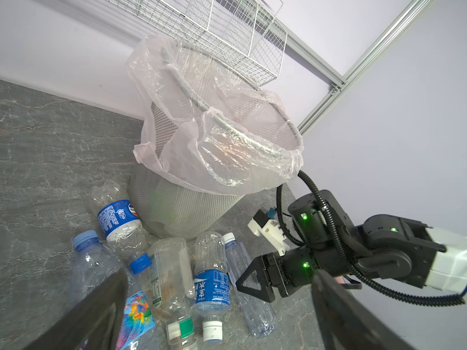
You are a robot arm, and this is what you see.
Which way should I slide the picture under the crop box to centre the colourful label at (137, 322), left or right? right
If the blue label at (211, 280) were moved slightly leftward in the frame, would it get farther from the colourful label at (137, 322) in the image? no
